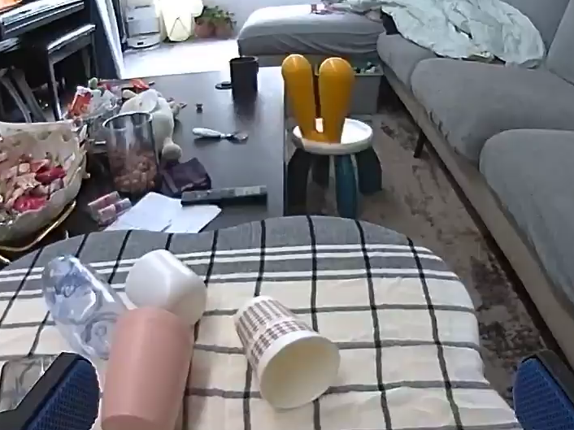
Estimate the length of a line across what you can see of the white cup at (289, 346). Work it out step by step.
Actual size ≈ 6.1 cm
Endpoints: (250, 362), (321, 335)
Size in the image = √((321 − 250)² + (362 − 335)²) = 76 px
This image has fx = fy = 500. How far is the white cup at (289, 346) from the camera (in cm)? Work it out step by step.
Distance from the camera = focal length × actual size / size in the image = 500 × 6.1 / 76 = 40.1 cm
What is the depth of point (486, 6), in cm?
209.1
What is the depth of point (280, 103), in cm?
140.7
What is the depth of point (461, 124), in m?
1.312
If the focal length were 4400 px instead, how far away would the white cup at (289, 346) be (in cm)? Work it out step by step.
Distance from the camera = focal length × actual size / size in the image = 4400 × 6.1 / 76 = 353.2 cm
